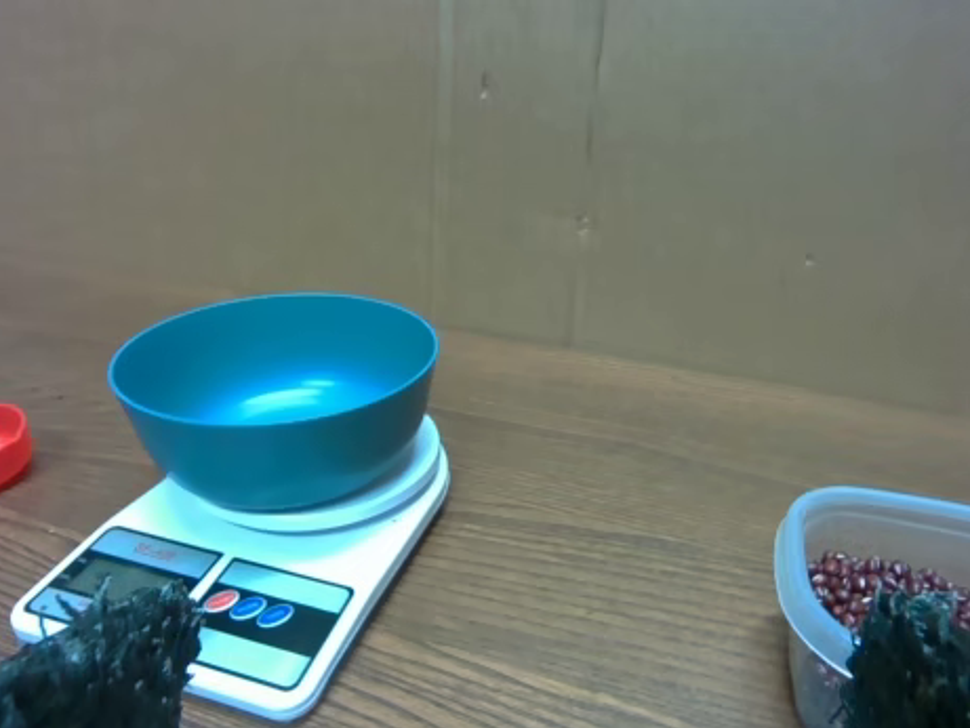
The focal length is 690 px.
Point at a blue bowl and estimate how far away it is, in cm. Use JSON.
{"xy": [272, 386], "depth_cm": 44.4}
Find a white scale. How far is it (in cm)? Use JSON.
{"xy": [287, 575], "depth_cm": 32.9}
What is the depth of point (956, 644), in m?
0.08
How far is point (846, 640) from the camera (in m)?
0.24
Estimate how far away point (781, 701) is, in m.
0.30
